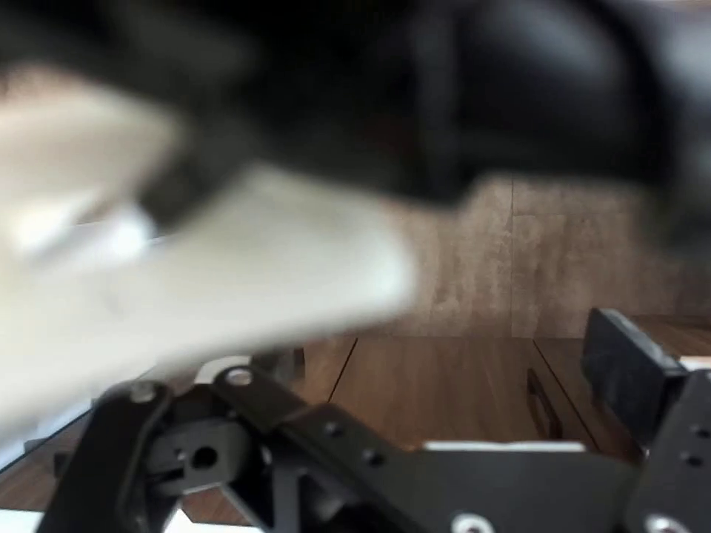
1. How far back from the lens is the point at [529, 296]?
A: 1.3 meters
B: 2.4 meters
A
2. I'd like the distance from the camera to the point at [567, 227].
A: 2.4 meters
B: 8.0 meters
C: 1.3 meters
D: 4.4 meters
C
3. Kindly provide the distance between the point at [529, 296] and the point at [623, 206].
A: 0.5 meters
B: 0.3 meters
B
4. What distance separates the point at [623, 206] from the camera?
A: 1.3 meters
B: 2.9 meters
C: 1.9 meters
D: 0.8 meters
A
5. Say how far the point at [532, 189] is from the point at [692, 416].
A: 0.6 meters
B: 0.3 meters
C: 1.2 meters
C
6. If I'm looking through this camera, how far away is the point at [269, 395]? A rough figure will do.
0.1 meters
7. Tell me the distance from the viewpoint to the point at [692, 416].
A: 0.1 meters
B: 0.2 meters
A
